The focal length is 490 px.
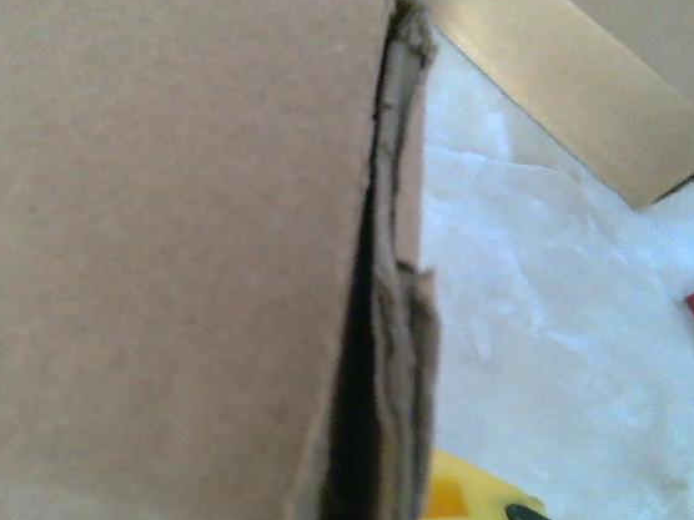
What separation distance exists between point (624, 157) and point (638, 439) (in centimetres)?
11.4

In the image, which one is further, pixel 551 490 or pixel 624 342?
pixel 624 342

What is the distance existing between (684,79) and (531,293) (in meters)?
0.095

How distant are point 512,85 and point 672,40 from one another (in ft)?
0.205

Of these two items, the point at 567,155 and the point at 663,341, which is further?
the point at 567,155

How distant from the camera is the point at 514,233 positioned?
21.4cm

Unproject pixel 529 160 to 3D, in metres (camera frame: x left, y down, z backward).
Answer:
(-0.083, -0.045, -0.227)

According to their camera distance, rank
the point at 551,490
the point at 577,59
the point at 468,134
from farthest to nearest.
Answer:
the point at 468,134, the point at 577,59, the point at 551,490

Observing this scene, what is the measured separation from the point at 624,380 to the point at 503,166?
10.2 cm

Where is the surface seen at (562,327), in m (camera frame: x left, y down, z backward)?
(-0.087, 0.027, -0.201)

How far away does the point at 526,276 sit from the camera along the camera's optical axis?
20.8cm

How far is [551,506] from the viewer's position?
0.586ft

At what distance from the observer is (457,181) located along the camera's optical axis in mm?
220

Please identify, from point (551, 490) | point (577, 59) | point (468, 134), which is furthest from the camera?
point (468, 134)

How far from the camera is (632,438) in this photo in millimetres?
189

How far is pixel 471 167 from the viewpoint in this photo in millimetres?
223

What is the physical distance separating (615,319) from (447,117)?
0.114 meters

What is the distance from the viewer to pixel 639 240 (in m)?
0.218

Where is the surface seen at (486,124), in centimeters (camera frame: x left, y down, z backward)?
(-6.4, -6.3, -23.1)

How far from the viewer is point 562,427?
188 mm

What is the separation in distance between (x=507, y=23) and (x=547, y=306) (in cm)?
12.3

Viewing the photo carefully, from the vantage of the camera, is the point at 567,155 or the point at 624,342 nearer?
the point at 624,342

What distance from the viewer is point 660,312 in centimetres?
20.7
